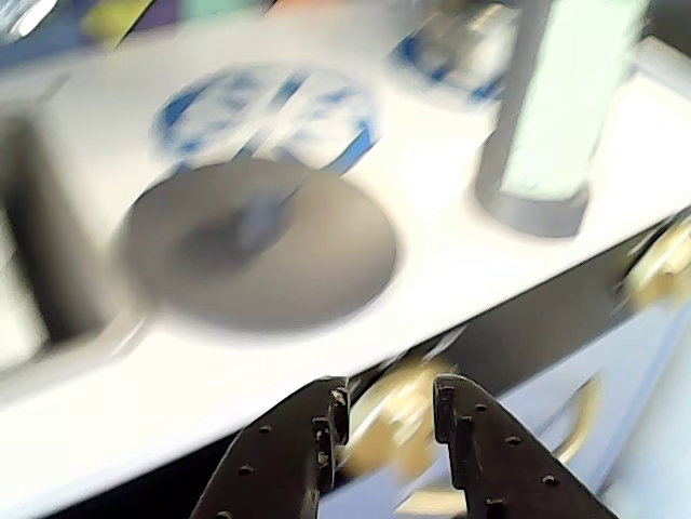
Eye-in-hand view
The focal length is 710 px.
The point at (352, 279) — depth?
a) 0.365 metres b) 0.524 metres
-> a
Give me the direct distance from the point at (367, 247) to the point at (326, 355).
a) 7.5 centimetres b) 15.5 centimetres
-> a
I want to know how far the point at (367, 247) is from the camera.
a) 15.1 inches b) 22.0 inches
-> a
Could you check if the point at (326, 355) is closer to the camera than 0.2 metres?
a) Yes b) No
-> b
